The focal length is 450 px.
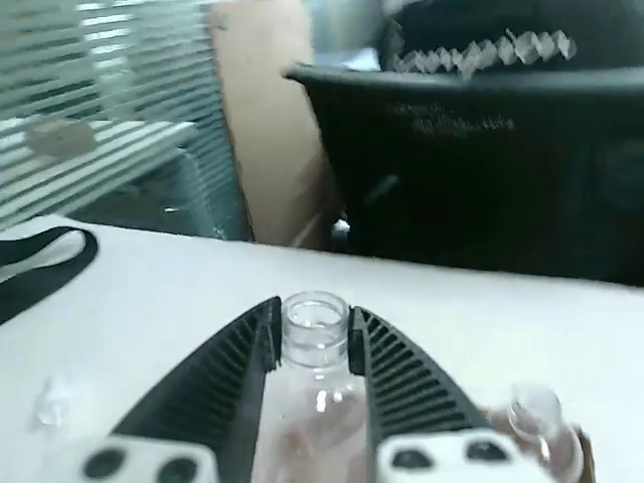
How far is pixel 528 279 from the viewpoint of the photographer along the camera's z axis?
45.9 centimetres

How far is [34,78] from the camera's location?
0.73m

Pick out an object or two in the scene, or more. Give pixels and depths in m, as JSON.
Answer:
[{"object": "black office chair", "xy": [483, 152], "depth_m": 0.531}, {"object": "black strap", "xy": [40, 263], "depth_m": 0.571}]

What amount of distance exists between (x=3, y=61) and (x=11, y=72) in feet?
0.06

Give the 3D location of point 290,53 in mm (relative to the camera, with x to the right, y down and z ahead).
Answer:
(-106, -476, 1151)

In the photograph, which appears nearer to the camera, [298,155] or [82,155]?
[82,155]

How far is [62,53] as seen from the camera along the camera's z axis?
76.3cm

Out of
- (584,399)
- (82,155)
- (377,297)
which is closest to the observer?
(584,399)

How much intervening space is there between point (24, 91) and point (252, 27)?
487 millimetres

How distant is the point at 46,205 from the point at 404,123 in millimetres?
628

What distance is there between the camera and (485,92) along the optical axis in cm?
45.0

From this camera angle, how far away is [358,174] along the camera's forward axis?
654 mm

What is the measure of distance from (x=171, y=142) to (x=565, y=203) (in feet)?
2.68

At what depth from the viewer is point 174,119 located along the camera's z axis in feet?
3.33

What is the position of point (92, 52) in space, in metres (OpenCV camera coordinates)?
(-0.428, -0.337, 0.810)

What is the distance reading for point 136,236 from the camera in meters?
0.63

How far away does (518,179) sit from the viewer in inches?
21.40

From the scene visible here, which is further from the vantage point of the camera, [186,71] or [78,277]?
[186,71]
